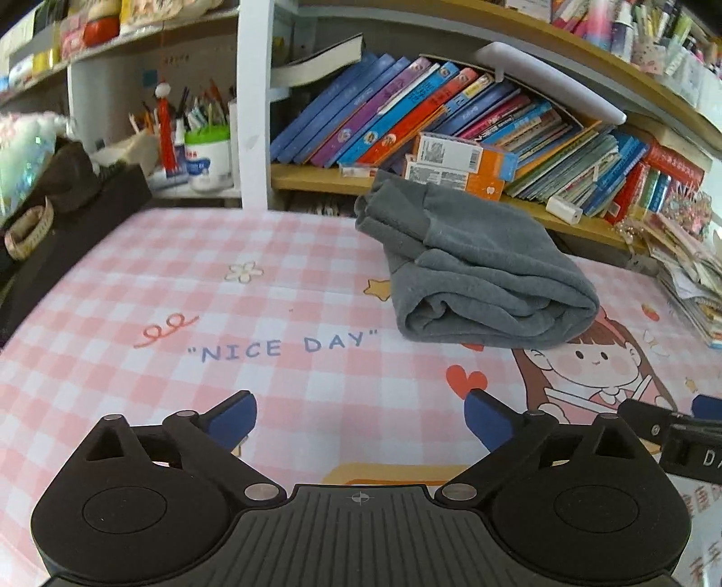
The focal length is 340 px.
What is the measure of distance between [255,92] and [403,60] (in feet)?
0.707

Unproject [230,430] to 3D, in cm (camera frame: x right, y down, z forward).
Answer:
(-4.6, 4.2, 10.8)

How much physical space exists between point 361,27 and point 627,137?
54.0 centimetres

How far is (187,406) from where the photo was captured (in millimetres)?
208

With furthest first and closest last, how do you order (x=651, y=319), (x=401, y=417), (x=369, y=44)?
(x=369, y=44), (x=651, y=319), (x=401, y=417)

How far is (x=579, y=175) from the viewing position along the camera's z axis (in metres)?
0.457

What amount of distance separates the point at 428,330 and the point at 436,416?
75 mm

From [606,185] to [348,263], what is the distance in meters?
0.501

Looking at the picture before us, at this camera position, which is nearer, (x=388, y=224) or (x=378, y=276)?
(x=388, y=224)

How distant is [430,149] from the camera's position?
1.356 feet

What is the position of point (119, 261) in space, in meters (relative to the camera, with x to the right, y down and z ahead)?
(-0.294, -0.062, 0.332)

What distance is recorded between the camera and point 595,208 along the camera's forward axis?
1.623ft

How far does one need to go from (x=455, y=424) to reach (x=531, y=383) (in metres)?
0.085

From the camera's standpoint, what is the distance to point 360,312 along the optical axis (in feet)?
0.995

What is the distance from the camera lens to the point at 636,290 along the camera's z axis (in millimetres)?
408

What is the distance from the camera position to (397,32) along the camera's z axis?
470mm

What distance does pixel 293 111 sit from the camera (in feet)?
1.527

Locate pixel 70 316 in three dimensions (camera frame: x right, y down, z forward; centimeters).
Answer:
(-30.2, 0.4, 25.5)

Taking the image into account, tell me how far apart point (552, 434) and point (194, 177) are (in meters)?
0.573

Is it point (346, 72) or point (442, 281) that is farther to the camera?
point (346, 72)

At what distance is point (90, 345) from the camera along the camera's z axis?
0.762 ft

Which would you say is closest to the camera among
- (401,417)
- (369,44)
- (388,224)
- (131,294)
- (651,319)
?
(401,417)

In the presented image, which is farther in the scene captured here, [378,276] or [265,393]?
[378,276]
